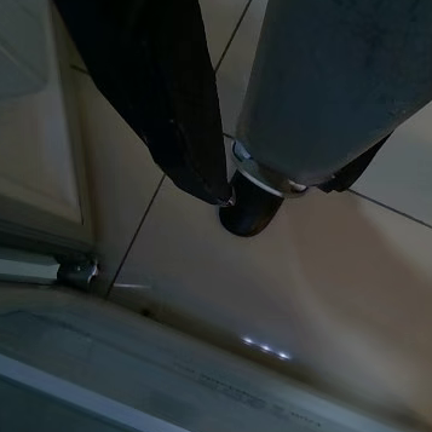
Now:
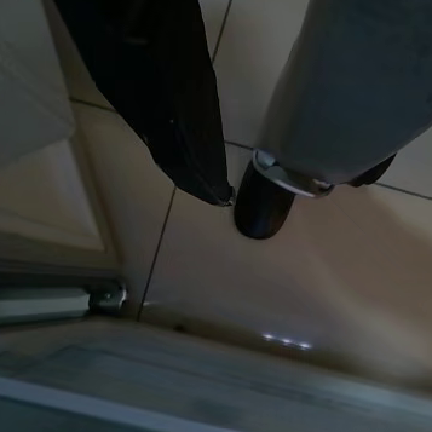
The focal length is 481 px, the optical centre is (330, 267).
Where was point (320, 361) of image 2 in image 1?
[281, 368]
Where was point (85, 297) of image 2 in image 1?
[54, 266]
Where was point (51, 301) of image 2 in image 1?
[16, 264]
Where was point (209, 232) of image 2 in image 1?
[193, 222]
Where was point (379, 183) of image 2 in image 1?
[367, 197]
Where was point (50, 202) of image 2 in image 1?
[30, 164]
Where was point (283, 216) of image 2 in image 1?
[269, 216]
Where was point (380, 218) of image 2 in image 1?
[367, 234]
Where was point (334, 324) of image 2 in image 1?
[304, 334]
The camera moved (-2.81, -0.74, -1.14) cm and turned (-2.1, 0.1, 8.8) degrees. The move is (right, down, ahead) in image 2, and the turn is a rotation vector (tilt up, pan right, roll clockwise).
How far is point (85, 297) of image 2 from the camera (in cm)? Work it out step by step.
Same point in image 1: (54, 266)
Lens distortion: small
Corrected for the turn = (54, 266) rotated by (2.1, -0.1, -8.8) degrees = (55, 291)
Shift in x = 55 - 85 = -30 px
Pixels from centre = 55 - 330 = -275 px
Depth = (focal length * move right - pixels from centre * move ahead) / shift = (481 * (-2.81) - (-275) * (-1.14)) / (-30) = (-1351.61 - 313.5) / (-30) = -1665.11 / (-30) = 55.5 cm
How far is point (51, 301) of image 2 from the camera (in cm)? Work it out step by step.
Same point in image 1: (16, 264)
Lens distortion: too large to triangulate
Depth ~ 48.5 cm
